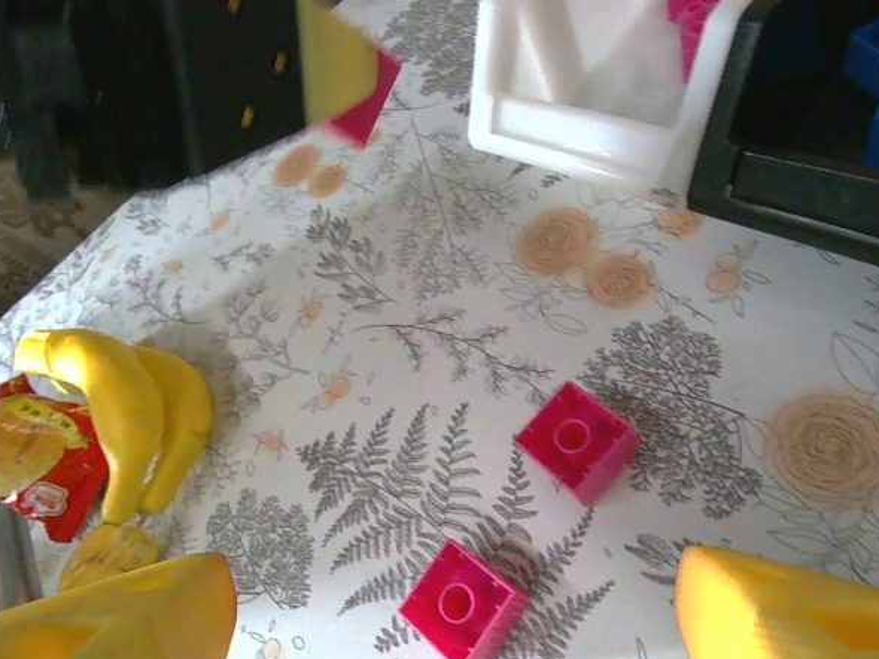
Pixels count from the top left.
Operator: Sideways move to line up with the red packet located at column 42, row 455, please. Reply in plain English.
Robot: From here, 8.8 inches to the left.
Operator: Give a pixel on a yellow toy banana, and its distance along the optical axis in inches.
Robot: column 133, row 394, 10.7 inches
